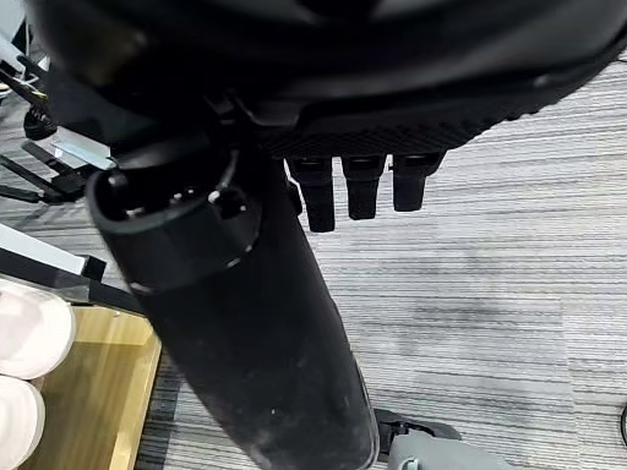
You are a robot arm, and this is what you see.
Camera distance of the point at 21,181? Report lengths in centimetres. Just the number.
105.9
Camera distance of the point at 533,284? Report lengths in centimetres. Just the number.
55.4
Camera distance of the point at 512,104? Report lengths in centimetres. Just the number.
5.9
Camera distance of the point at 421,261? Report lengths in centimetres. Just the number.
61.9
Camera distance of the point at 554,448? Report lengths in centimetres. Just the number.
46.5
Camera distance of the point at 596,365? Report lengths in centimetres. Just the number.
48.9
